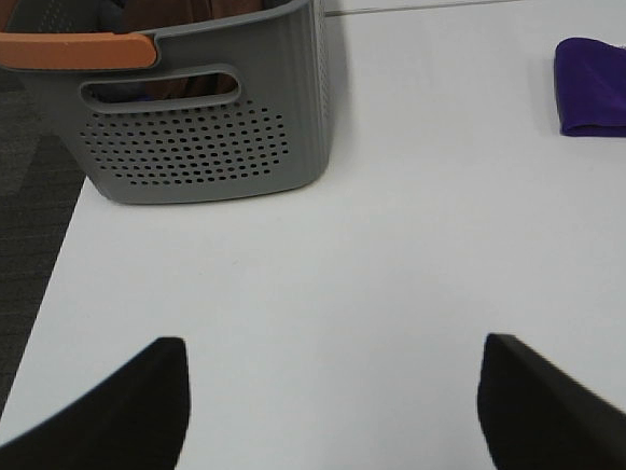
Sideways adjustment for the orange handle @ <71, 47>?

Probably 16.9 centimeters left.

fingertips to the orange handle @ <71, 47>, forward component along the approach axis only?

27.7 centimeters or so.

